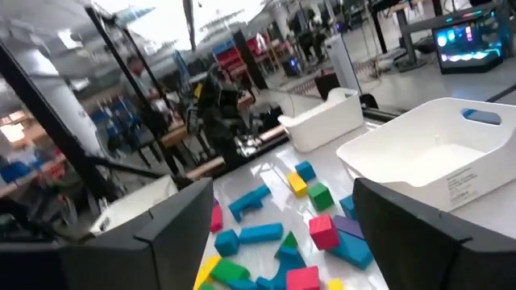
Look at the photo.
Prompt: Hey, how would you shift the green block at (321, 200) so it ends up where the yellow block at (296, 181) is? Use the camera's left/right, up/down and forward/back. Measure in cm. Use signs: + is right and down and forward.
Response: -2.7, -1.8, 9.0

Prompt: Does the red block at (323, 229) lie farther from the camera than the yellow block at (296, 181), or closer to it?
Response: closer

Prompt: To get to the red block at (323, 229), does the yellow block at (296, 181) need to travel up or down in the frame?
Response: down

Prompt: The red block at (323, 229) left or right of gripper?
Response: right

